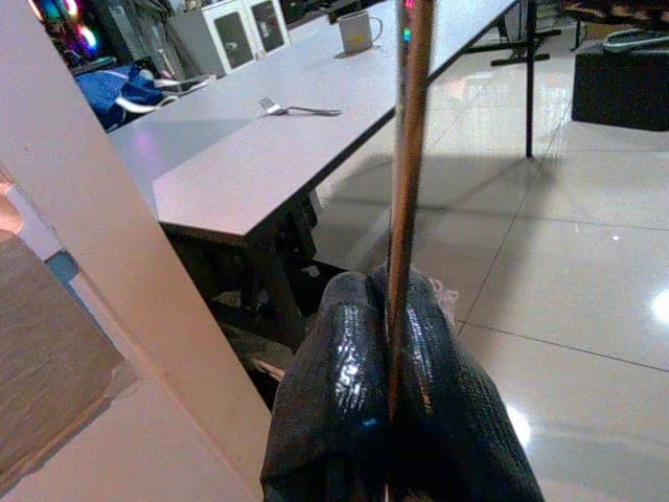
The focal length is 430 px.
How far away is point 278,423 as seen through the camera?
0.214 ft

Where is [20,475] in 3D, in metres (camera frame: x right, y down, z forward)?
(-0.314, 0.226, 0.423)

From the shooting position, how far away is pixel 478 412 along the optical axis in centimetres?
6.0

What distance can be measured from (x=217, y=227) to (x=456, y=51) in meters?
0.674

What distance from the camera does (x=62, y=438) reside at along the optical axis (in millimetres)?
450

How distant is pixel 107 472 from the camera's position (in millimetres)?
503

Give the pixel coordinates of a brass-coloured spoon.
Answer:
(407, 157)

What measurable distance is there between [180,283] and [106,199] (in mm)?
141

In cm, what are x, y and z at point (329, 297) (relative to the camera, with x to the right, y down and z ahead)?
(-0.1, 0.9, 8.4)

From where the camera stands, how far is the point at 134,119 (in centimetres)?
107.3

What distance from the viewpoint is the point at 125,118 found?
1.062m

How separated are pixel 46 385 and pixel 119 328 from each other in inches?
3.46

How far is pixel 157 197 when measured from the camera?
0.598 meters

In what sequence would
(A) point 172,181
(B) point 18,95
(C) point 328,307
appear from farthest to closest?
(A) point 172,181
(B) point 18,95
(C) point 328,307

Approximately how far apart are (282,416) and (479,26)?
1.127 metres

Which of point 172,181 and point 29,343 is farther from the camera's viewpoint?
point 172,181

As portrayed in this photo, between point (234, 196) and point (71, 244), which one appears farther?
point (234, 196)

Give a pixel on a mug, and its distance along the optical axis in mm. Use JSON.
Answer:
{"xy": [358, 30], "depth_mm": 1051}

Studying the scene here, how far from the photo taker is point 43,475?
442 millimetres
